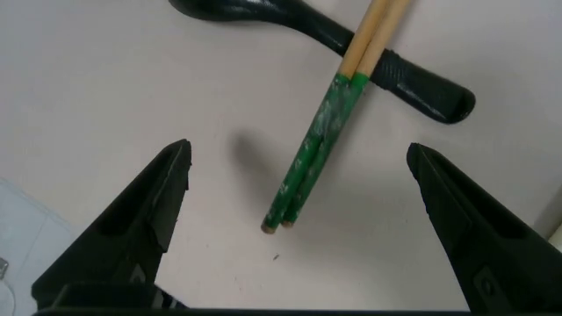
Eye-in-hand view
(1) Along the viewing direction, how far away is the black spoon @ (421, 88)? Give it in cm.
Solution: Roughly 13.8 cm.
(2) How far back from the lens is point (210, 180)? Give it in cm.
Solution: Roughly 18.6 cm.
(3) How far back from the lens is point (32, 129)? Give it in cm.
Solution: Roughly 19.2 cm.
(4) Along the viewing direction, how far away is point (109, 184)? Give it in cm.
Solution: Roughly 19.0 cm.
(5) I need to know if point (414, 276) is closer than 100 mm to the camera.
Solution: No.
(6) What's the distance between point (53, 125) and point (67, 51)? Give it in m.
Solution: Roughly 0.051 m.
